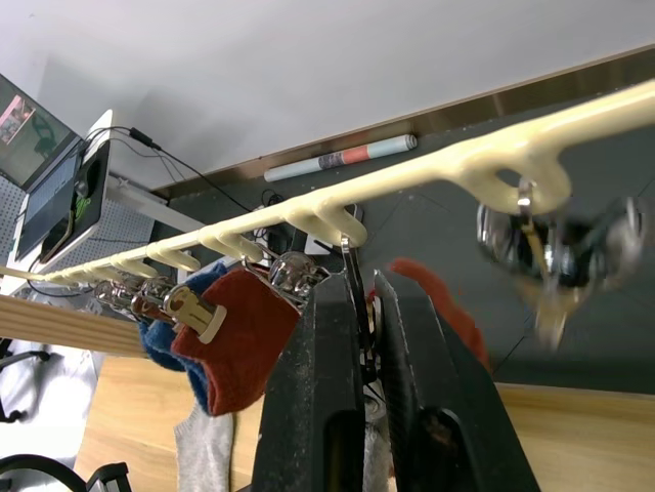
Operator: Where along the depth axis is the point at (328, 367), counting from the camera?
(A) 3cm (B) 6cm
Robot: (B)
Operator: Where along the depth axis is the point at (350, 245), counting from the camera?
(A) 5cm (B) 10cm
Robot: (B)
Operator: Where along the depth axis is the point at (330, 37), counting from the camera?
(A) 203cm (B) 972cm (C) 93cm (D) 444cm
Robot: (C)
Operator: Where along the depth axis is the point at (41, 333), counting from the camera?
(A) 74cm (B) 48cm (C) 115cm (D) 178cm
Robot: (B)
Operator: Where along the depth axis is the point at (271, 162), counting from the camera?
(A) 215cm (B) 103cm (C) 149cm (D) 310cm
Robot: (C)
Operator: Where along the depth axis is the point at (394, 284), counting from the camera?
(A) 8cm (B) 17cm
Robot: (A)
Operator: Report the depth value at the point at (617, 98).
(A) 20cm (B) 12cm (C) 7cm (D) 36cm
Robot: (C)
Operator: Measure the point at (271, 162) to the point at (330, 37), straight line.
(A) 99cm (B) 63cm
Robot: (B)
